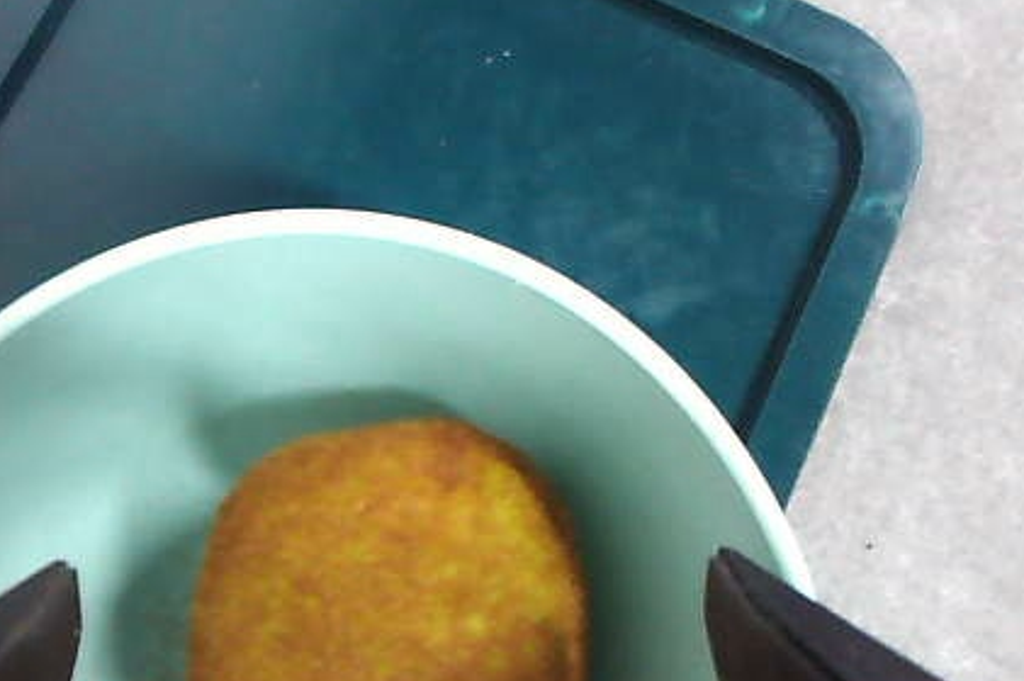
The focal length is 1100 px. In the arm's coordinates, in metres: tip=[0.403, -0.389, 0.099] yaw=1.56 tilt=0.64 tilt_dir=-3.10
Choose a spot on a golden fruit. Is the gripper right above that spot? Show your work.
Golden fruit: pixel (385, 665)
Spot straight below the gripper: (413, 595)
Offset right in the image ≈ -0.004 m
Offset up in the image ≈ -0.009 m
Image right, in the arm's axes = (cos(yaw), sin(yaw)) = (cos(1.56), sin(1.56)) = (0.011, 1.000)
Image up, in the arm's axes = (-sin(yaw), cos(yaw)) = (-1.000, 0.011)
Move = offset right × image right + offset up × image up = -0.004 × (0.011, 1.000) + (-0.009) × (-1.000, 0.011) = (0.009, -0.004) m
Goal = tip + move = (0.403, -0.389) + (0.009, -0.004) = (0.412, -0.393) m
Distance to move = √(0.009² + (-0.004)²) = 0.010 m
Lined up (within 0.02 m)? 0.010 < 0.02, so yes
